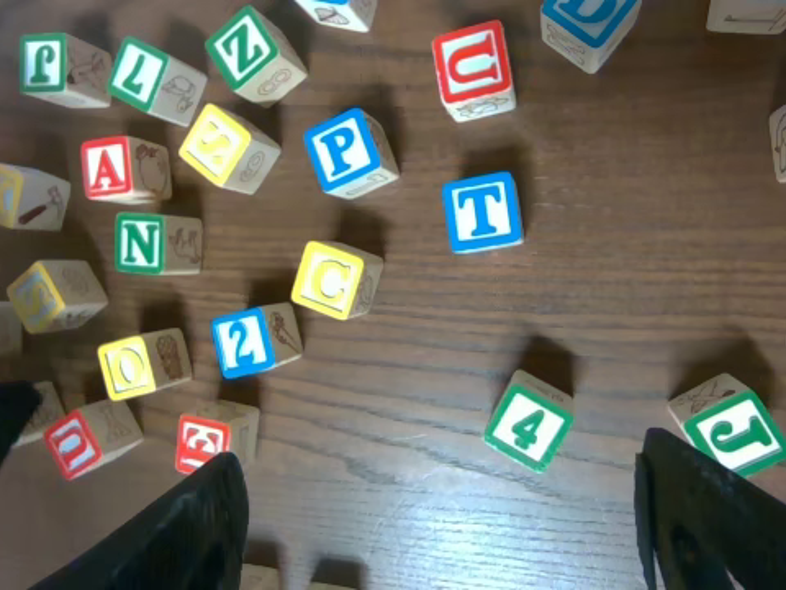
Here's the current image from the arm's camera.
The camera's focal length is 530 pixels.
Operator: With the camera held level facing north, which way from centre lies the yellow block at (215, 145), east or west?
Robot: west
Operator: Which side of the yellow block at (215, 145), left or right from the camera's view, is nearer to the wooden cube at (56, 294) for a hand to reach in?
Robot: left
